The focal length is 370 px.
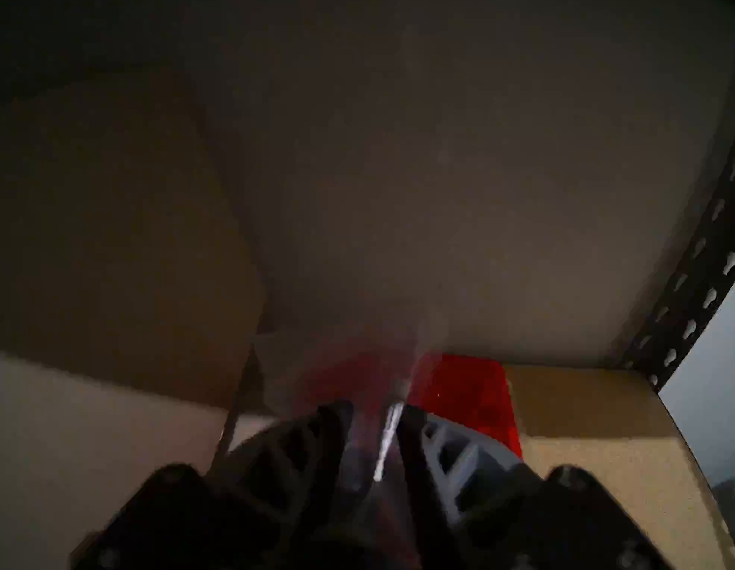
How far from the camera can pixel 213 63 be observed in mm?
237

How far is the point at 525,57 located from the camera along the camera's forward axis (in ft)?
0.746

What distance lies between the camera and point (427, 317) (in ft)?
1.176

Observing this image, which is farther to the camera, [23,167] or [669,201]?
[669,201]

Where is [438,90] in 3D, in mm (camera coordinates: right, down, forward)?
(48, -133, 245)

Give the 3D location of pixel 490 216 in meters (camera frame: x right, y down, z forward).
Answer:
(0.101, -0.057, 0.296)

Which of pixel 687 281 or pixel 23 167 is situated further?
pixel 687 281

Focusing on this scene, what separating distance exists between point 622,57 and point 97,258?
32.9 centimetres

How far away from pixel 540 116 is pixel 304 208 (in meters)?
0.190

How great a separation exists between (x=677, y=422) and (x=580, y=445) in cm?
32.5

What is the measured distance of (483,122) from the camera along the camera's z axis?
255 mm

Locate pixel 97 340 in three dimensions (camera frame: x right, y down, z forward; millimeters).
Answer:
(-102, 20, 126)

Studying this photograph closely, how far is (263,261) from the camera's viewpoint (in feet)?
1.079

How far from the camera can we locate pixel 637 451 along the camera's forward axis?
0.913 ft

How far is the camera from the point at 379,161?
0.904 ft

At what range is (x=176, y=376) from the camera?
166 millimetres

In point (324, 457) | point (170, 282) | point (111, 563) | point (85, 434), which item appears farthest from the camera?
point (170, 282)

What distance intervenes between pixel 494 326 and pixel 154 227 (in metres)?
0.307

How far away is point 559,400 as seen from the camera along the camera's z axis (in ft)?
1.068

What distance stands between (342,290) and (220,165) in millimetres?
148

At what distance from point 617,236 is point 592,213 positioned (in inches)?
1.44

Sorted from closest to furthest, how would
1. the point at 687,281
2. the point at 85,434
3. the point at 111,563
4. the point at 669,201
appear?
the point at 111,563, the point at 85,434, the point at 669,201, the point at 687,281

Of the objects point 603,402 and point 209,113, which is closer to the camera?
point 209,113
